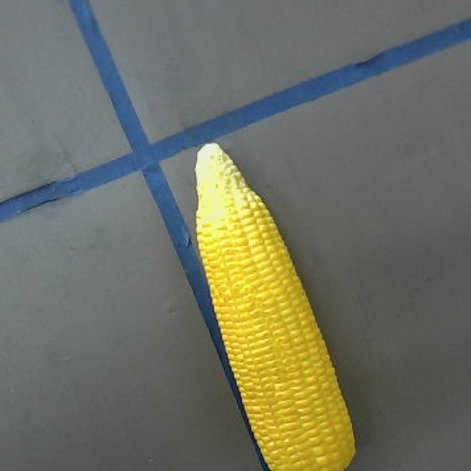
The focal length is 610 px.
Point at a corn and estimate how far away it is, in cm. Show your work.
Position in the image: (275, 345)
Endpoints: (221, 327), (307, 300)
Span in pixels = sqrt((307 - 221)^2 + (327 - 300)^2) = 90 px
Real span: about 4.6 cm
Distance from the camera = focal length * real span / span in pixels = 610 * 4.6 / 90 = 31.2 cm
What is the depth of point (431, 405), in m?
0.354
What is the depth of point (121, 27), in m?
0.320
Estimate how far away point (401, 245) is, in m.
0.339
